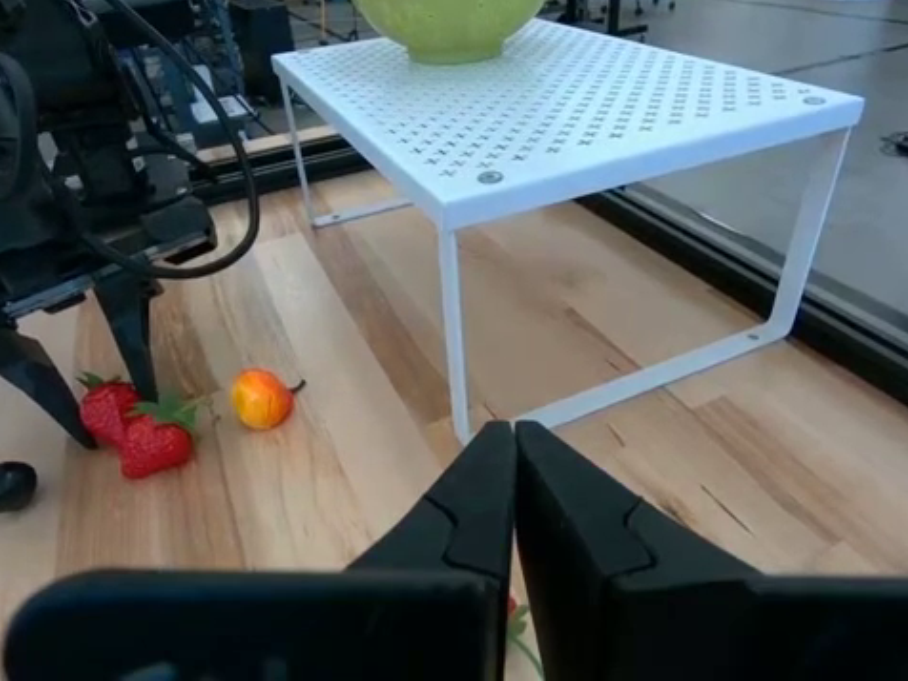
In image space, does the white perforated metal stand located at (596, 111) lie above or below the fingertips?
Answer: Above.
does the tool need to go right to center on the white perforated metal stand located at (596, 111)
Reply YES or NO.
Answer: YES.
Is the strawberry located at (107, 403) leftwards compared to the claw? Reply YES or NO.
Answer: YES.
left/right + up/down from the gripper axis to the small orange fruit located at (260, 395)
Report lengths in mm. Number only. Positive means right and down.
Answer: -115, 87
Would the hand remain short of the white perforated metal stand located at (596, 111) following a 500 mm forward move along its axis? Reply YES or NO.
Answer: NO.
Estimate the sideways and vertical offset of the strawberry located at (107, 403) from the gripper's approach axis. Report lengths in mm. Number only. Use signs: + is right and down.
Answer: -193, 88
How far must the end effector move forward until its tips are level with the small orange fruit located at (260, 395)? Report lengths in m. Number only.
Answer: 0.198
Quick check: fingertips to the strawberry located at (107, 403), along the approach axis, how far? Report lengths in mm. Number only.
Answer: 190
